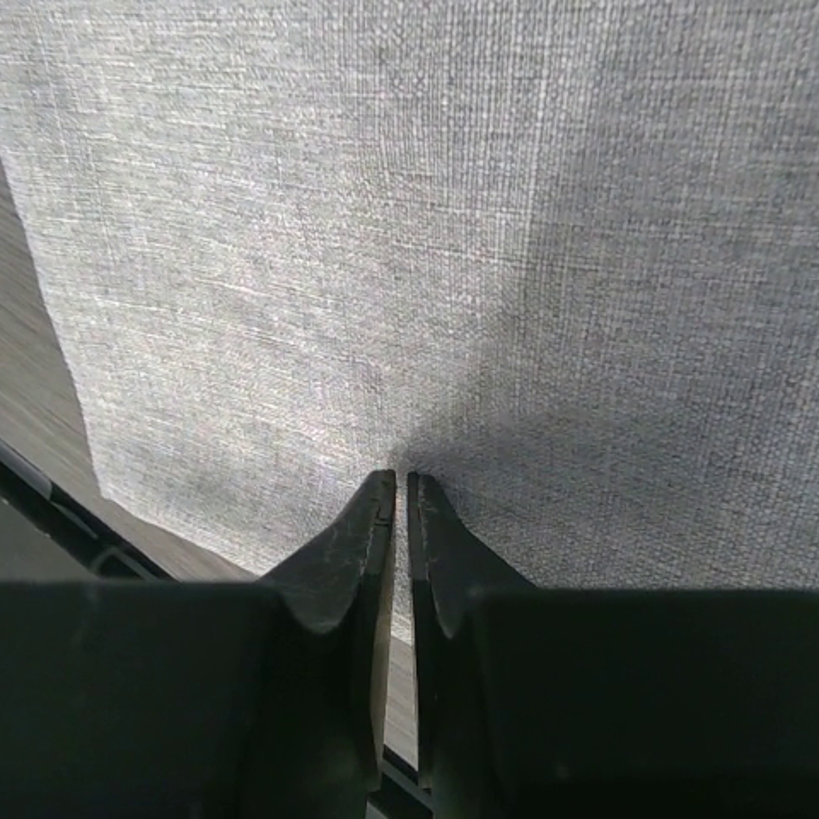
> How big is the gap between the gripper tips and the cloth located at (603, 263)? Measure in cm. Just the number.
6.8
